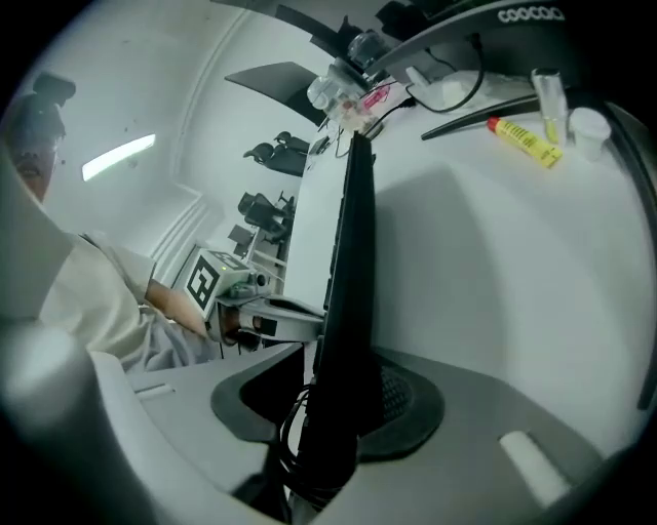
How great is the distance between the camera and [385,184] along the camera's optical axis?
210 mm

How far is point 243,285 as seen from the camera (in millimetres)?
189

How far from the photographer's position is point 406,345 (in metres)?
0.114

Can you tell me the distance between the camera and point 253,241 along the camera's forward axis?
2.558 meters

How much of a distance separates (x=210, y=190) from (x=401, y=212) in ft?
12.839

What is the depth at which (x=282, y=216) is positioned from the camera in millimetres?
2340

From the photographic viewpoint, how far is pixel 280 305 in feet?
0.702

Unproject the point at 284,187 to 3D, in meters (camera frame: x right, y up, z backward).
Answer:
(-0.835, 1.572, -2.820)

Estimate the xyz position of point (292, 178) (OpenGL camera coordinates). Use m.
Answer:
(-0.680, 1.702, -2.742)

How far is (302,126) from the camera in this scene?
2097 mm

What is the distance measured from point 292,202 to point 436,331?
10.464 ft

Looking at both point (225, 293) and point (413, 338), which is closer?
point (413, 338)

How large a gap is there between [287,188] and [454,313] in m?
3.300

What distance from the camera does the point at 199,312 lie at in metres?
0.152

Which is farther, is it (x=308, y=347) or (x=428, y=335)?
(x=308, y=347)

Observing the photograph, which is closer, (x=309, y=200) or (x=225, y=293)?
(x=225, y=293)

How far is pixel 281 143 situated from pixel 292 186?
1.207 m

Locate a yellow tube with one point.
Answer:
(524,140)

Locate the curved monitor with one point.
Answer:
(482,24)
